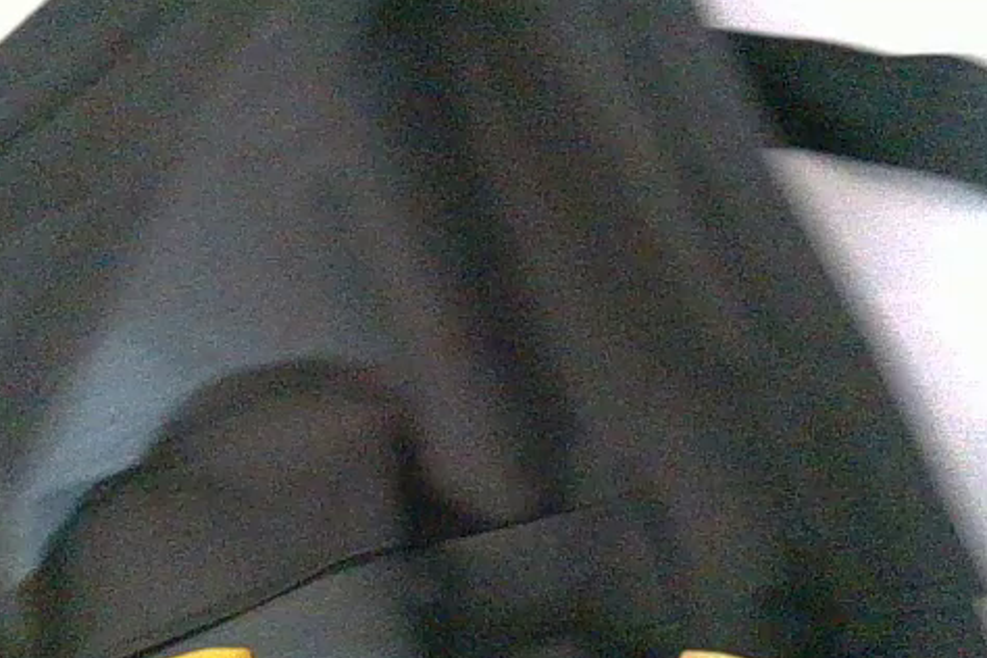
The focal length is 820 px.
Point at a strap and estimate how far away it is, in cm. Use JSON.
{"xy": [942, 115], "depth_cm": 18.1}
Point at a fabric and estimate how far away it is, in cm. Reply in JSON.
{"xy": [367, 323], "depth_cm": 17.8}
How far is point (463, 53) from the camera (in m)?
0.186
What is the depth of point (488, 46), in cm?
18.3
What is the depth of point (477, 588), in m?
0.171
